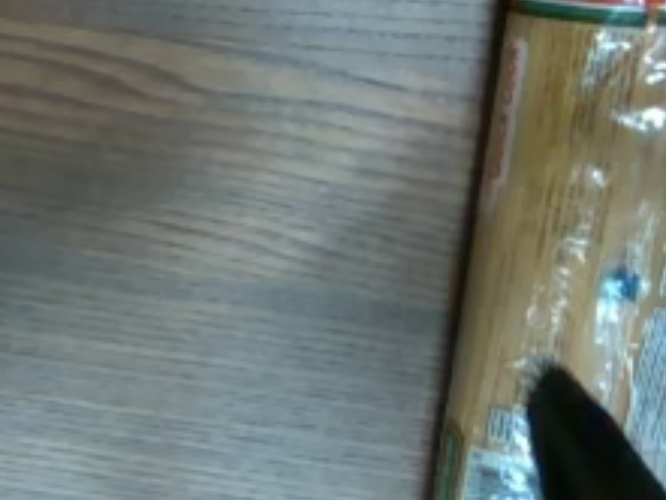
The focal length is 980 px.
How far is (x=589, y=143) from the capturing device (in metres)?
0.285

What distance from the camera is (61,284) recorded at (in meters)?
0.299

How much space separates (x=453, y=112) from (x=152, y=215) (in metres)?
0.096

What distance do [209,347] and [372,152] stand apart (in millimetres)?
81

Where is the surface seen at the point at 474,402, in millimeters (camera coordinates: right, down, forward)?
(41, 46, 314)

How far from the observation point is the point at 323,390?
326 millimetres

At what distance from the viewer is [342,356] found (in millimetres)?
323

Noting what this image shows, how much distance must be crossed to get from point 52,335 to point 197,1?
114mm

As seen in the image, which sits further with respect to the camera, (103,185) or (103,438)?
(103,438)

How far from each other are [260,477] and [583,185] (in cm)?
14.0

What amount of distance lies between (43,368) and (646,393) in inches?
7.16

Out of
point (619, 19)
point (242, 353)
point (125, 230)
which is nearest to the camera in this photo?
point (619, 19)

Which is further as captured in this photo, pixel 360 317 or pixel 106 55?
pixel 360 317

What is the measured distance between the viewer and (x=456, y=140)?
306mm

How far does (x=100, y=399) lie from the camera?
0.314 metres

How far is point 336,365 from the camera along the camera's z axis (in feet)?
1.062

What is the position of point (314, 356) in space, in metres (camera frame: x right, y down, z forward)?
(-0.007, 0.034, 0.322)

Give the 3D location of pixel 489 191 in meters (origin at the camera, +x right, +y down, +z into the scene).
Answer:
(0.045, -0.018, 0.300)

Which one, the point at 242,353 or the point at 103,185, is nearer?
the point at 103,185

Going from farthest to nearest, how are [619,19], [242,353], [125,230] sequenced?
[242,353], [125,230], [619,19]

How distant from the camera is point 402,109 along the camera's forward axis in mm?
299

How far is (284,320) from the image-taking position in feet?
1.035

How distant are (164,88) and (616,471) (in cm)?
16.1
